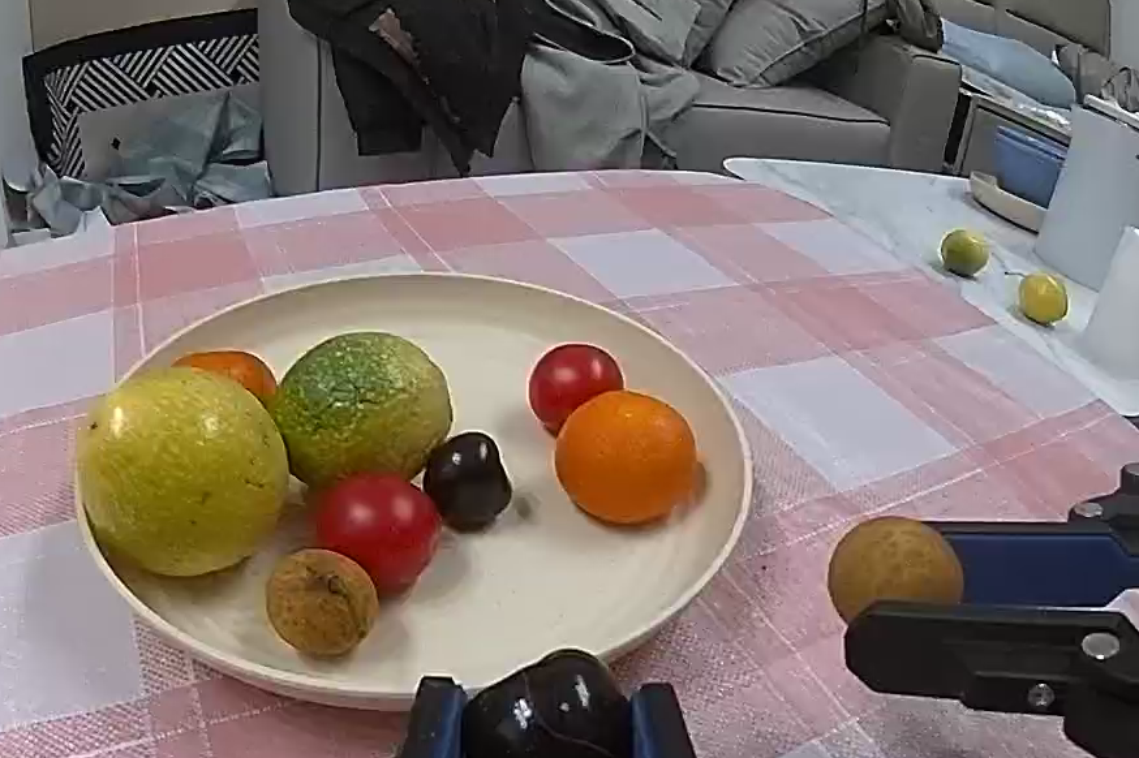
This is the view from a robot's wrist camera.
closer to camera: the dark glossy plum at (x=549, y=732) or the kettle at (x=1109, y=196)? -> The dark glossy plum
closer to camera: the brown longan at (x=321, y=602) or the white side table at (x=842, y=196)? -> The brown longan
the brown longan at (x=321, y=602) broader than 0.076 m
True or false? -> False
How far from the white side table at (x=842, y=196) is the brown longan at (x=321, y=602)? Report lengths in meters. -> 1.07 m
